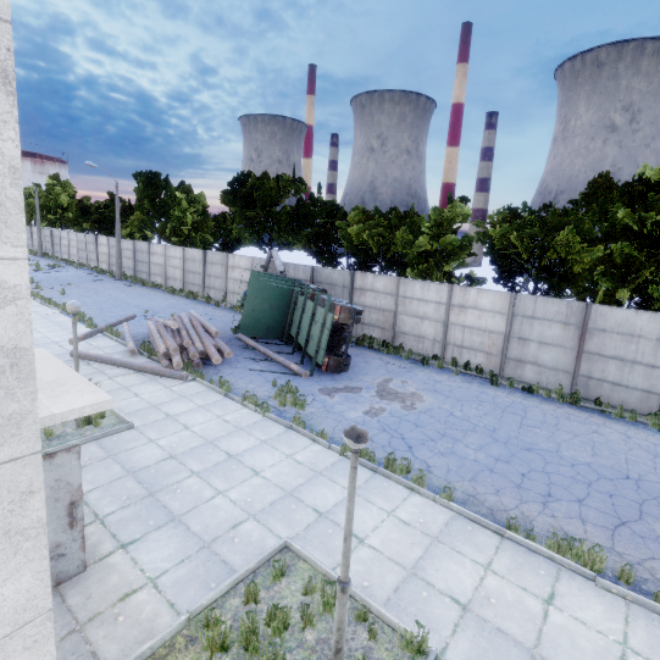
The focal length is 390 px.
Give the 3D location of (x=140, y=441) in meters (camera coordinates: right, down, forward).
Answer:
(-4.90, 2.84, 10.50)

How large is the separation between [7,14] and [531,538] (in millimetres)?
9959

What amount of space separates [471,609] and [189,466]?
21.3ft

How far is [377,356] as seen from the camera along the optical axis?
1887 cm

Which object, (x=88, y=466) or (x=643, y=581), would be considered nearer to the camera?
(x=643, y=581)

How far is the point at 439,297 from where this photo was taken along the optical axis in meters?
18.3

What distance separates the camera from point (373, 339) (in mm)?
21105

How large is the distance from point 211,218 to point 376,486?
3606 cm

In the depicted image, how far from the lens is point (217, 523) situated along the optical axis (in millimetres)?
7829

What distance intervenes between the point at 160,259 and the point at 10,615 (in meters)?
35.1

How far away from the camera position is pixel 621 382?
14279 millimetres

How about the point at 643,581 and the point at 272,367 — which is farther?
the point at 272,367

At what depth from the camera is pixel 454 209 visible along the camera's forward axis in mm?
18773

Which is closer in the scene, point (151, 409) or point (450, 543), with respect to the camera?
point (450, 543)

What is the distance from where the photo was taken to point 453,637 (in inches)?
233

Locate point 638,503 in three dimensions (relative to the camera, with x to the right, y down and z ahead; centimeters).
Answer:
(718, 400, 914)

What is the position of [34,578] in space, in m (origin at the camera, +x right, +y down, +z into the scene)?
(-2.18, 1.83, 3.08)

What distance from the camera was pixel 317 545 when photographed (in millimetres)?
7434

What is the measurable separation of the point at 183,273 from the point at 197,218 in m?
6.52

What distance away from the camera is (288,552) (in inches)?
286

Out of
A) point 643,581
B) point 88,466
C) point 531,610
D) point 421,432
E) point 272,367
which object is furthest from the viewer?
point 272,367

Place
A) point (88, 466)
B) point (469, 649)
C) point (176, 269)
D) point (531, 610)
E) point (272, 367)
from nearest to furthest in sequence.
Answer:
point (469, 649) < point (531, 610) < point (88, 466) < point (272, 367) < point (176, 269)

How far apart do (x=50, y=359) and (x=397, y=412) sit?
31.3 feet
